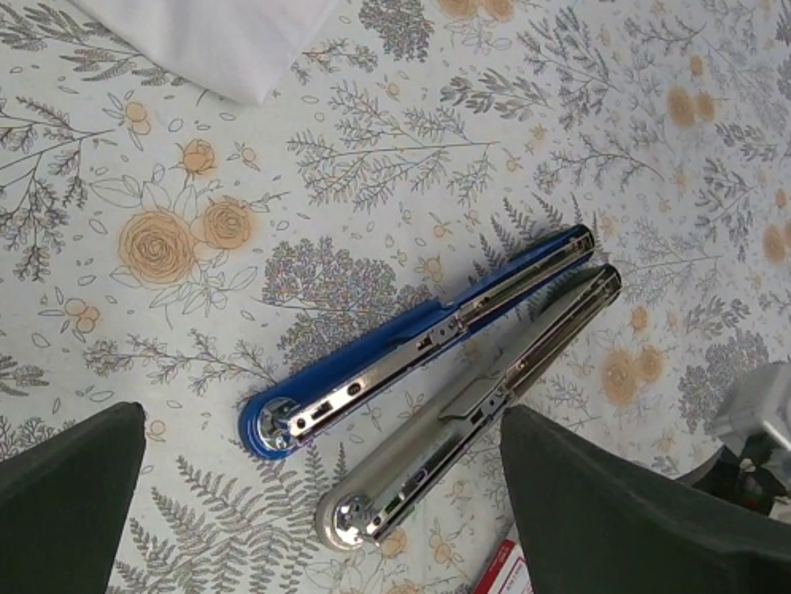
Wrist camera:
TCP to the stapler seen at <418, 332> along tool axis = 0.152 m
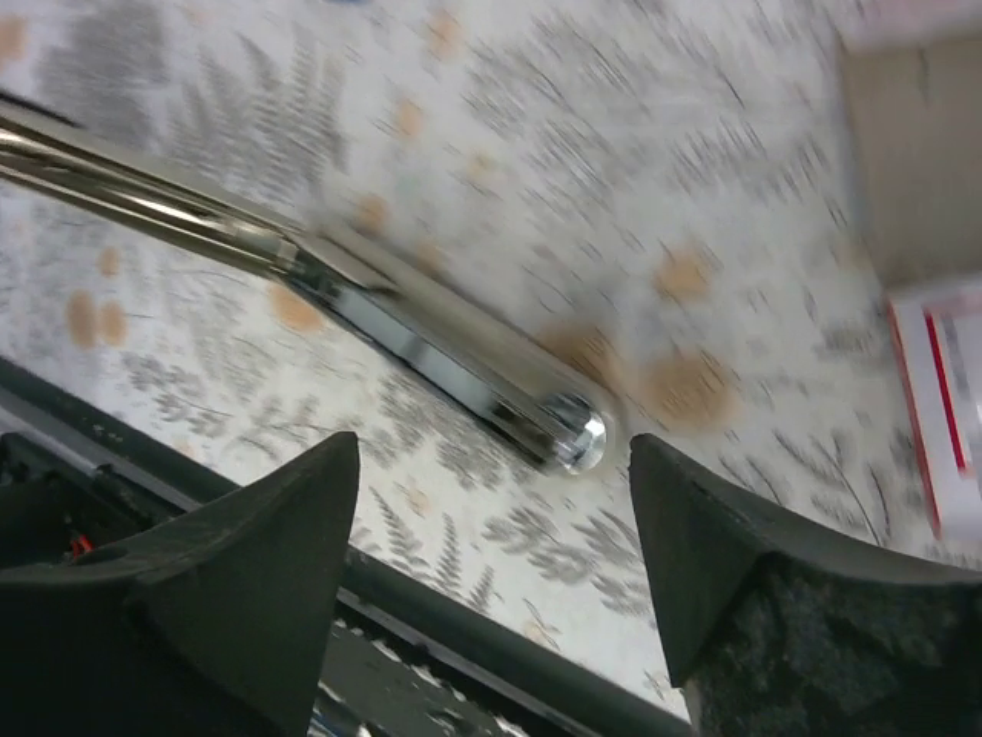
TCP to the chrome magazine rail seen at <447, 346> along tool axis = 0.062 m
